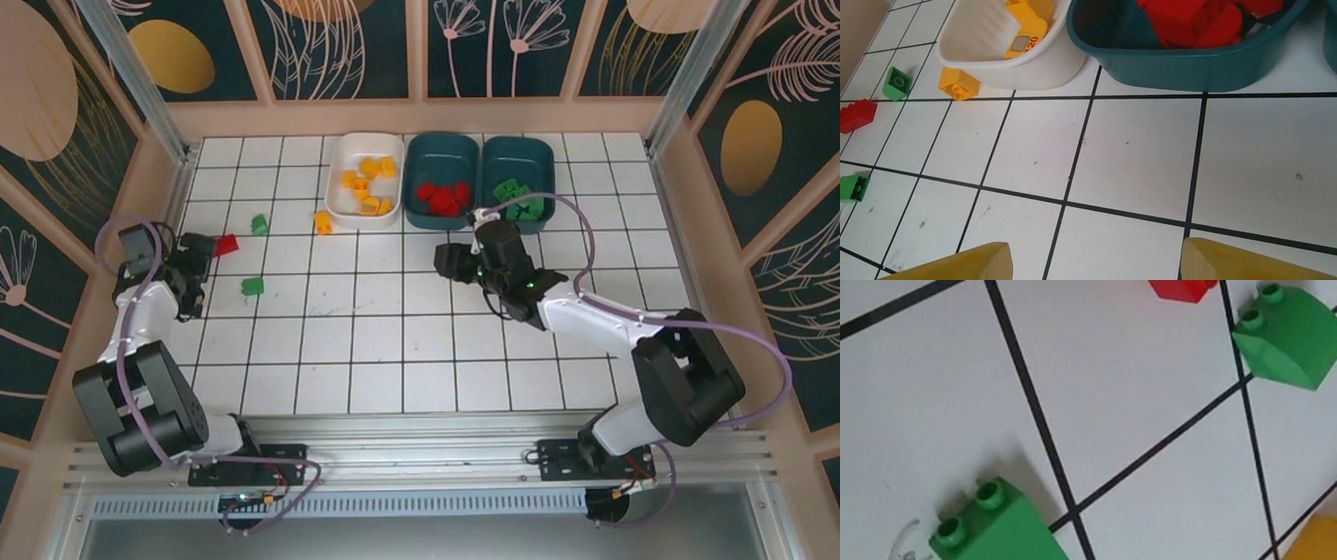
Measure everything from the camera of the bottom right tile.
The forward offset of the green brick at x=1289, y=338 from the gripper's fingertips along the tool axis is 5.9 in.
